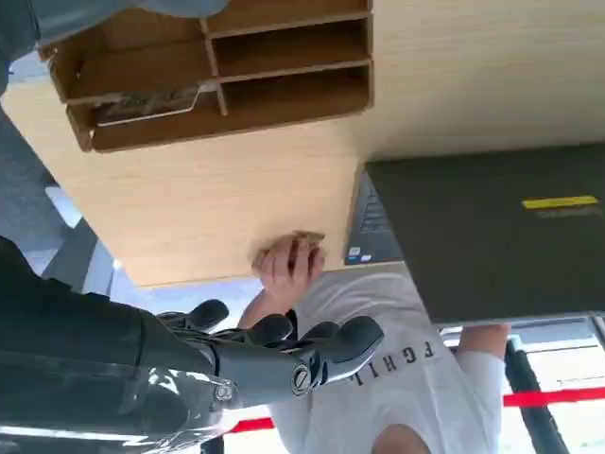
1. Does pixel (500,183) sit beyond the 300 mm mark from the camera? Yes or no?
yes
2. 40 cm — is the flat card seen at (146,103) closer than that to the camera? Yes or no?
yes
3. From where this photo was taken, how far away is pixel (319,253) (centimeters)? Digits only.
66
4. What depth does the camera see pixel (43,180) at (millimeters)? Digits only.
1408
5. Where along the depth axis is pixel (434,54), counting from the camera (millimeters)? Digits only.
388
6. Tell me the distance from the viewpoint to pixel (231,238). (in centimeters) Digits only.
62
